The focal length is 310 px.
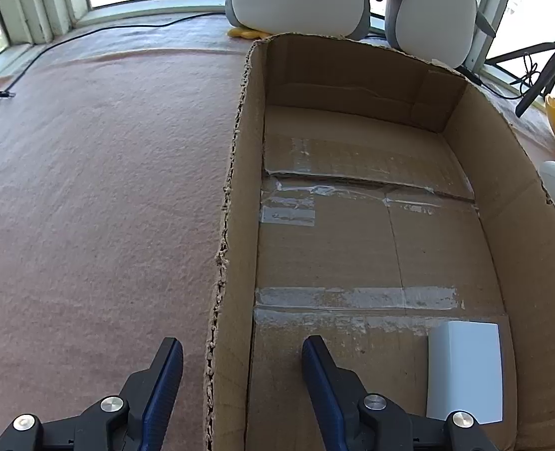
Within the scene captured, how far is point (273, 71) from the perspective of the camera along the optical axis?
0.21 m

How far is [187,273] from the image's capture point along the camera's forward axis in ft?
0.48

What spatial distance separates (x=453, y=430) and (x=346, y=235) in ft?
0.38

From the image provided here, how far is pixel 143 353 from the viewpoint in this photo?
4.74 inches

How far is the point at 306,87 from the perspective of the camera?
0.721 feet

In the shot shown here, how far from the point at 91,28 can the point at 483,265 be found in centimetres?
60.3

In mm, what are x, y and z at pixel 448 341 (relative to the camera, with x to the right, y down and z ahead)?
(74, 46, 111)

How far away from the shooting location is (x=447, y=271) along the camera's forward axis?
0.522 feet

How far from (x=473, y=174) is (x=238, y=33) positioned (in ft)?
0.99

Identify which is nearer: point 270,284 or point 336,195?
point 270,284

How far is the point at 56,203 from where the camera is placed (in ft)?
0.54

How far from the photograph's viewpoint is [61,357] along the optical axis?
0.367ft

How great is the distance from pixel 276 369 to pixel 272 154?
4.93 inches

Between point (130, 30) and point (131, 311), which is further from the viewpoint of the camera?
point (130, 30)

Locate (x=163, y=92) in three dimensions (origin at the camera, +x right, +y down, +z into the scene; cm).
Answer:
(-9.5, -11.8, 23.9)

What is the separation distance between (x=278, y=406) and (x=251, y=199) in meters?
0.09

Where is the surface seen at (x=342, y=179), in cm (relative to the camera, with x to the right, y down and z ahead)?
(4.0, -2.9, 18.6)

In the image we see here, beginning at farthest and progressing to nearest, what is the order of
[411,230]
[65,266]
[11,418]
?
[411,230] > [65,266] > [11,418]

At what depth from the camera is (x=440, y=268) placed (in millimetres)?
160

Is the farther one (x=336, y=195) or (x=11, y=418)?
(x=336, y=195)

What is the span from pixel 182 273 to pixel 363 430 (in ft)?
0.36

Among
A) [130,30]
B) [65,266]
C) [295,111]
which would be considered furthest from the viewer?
[130,30]

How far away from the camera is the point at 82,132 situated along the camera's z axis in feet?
0.67
